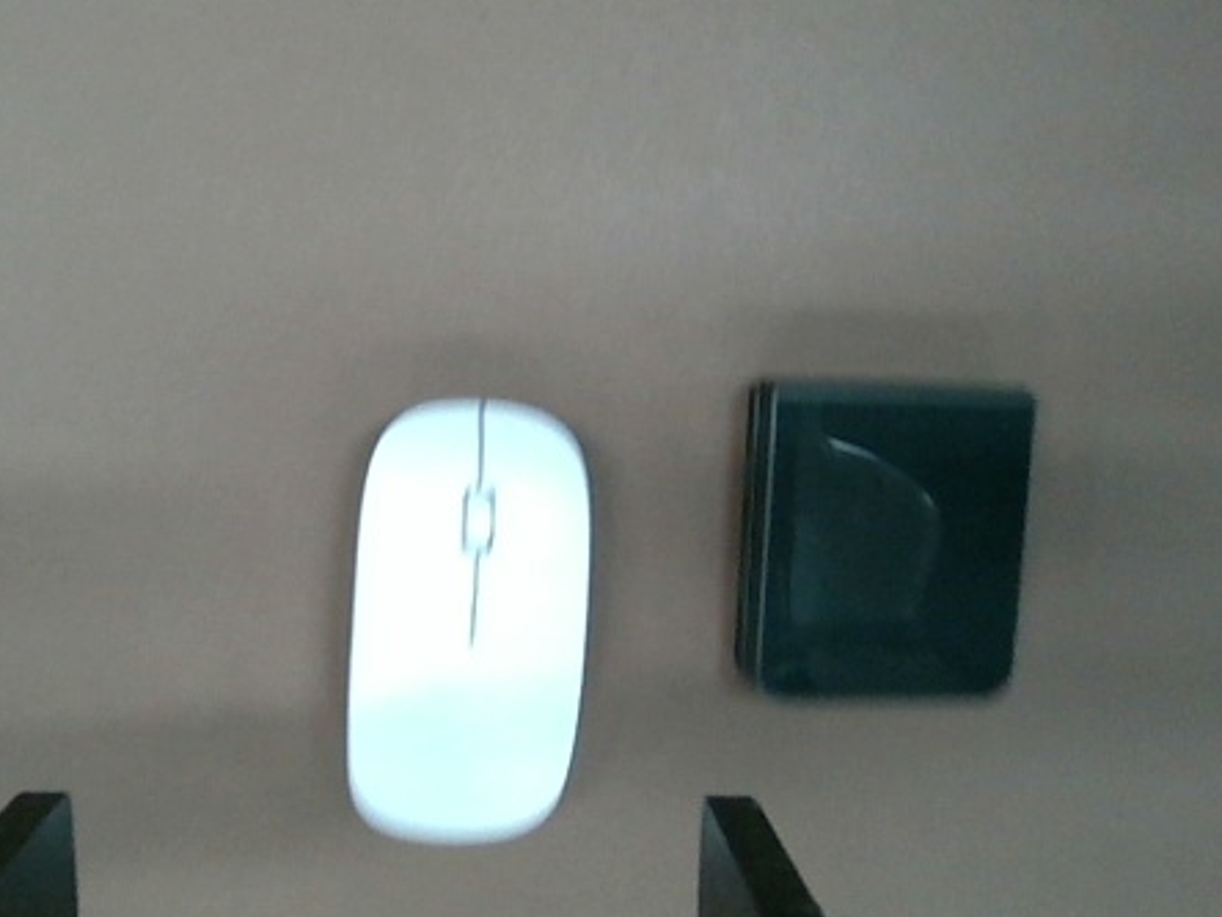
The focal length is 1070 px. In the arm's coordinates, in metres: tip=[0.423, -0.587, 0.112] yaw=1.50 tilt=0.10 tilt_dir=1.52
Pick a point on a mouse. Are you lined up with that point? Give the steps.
Mouse: pixel (474, 546)
Going straight down, the gripper lands at: (374, 678)
Gap right in the picture: about 0.025 m
Gap up in the picture: about 0.033 m
Picture right, in the arm's axes = (cos(yaw), sin(yaw)) = (cos(1.50), sin(1.50)) = (0.071, 0.997)
Picture up, in the arm's axes = (-sin(yaw), cos(yaw)) = (-0.997, 0.071)
Move = gap right * picture right + gap up * picture up = 0.025 * (0.071, 0.997) + 0.033 * (-0.997, 0.071) = (-0.031, 0.027) m
Target = tip + move = (0.423, -0.587) + (-0.031, 0.027) = (0.392, -0.560) m
Length of the move = sqrt((-0.031)^2 + 0.027^2) = 0.041 m
Lined up (within 0.02 m)? 0.041 >= 0.02, so no
